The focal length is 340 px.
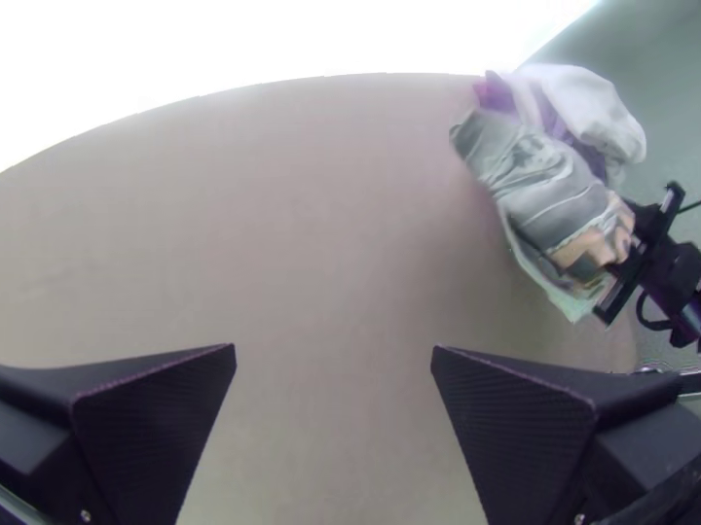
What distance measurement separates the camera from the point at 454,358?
9.6 centimetres

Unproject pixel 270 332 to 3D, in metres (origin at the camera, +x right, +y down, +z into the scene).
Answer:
(-0.069, 0.060, 0.278)

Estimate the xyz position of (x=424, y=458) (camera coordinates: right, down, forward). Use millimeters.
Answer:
(80, 205, 304)

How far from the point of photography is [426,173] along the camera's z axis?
16.01 inches

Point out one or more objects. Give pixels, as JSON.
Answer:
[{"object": "bunched shirt", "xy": [539, 186]}]

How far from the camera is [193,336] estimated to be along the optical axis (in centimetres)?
25.0

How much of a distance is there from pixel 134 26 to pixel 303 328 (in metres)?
0.447

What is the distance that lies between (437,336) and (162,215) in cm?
30.1

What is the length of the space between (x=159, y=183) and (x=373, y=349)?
0.844ft

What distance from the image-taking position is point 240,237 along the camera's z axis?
0.950 ft

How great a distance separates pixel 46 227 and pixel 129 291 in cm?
11.0

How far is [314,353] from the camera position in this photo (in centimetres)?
28.9

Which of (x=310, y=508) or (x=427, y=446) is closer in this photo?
(x=310, y=508)

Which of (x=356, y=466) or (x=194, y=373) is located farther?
(x=356, y=466)

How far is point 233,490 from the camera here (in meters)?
0.225

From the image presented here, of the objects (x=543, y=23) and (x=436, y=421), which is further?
(x=543, y=23)

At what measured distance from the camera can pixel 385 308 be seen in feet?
1.083

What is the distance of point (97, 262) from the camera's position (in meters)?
0.228
